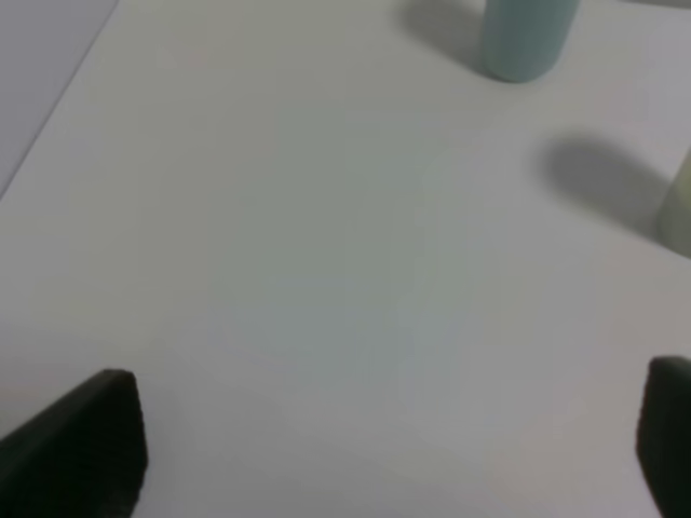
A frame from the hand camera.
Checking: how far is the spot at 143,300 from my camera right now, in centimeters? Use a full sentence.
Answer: From where the picture was taken, the spot at 143,300 is about 35.4 cm away.
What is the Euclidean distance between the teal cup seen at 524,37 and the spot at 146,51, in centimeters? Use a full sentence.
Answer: The distance of the teal cup seen at 524,37 from the spot at 146,51 is about 27.4 cm.
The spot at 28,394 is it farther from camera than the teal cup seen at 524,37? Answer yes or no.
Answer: No.
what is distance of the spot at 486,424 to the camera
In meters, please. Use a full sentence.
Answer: From the viewpoint of this photo, the spot at 486,424 is 0.311 m away.
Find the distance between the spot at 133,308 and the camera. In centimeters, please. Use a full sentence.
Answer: The estimated depth of the spot at 133,308 from the camera is 35.0 cm.
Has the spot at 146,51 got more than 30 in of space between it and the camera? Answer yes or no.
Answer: No.
